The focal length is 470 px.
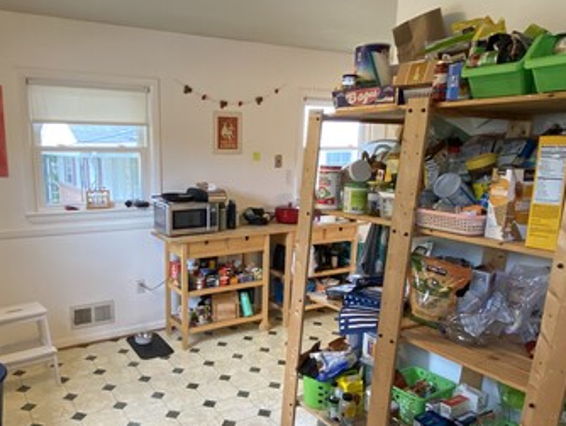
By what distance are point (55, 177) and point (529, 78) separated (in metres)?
3.06

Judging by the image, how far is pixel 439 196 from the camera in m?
1.64

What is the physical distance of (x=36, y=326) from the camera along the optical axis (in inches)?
130

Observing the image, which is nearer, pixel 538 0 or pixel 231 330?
pixel 538 0

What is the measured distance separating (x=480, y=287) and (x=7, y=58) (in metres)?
3.11

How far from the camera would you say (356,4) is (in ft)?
9.87

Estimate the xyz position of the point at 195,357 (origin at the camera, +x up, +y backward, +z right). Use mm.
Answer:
(-1086, -3418, -669)

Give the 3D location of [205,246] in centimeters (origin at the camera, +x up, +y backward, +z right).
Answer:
(-27, -357, -61)

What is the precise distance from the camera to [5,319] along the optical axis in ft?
9.15

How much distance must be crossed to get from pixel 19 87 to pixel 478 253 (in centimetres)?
296

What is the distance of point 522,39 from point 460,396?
4.09ft

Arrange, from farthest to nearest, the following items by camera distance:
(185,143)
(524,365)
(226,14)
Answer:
1. (185,143)
2. (226,14)
3. (524,365)

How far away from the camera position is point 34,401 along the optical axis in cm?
269

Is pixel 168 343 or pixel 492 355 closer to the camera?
pixel 492 355

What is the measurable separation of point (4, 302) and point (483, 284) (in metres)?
3.08

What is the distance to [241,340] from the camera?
12.3 feet

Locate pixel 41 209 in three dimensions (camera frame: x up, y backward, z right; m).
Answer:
(0.02, -3.27, -1.77)

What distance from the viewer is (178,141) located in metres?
3.82

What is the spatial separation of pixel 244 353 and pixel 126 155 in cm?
180

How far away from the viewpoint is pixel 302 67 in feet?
14.6

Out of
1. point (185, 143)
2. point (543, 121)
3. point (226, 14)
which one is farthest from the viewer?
point (185, 143)

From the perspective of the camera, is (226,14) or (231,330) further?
(231,330)

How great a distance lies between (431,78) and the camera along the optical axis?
1.61 metres
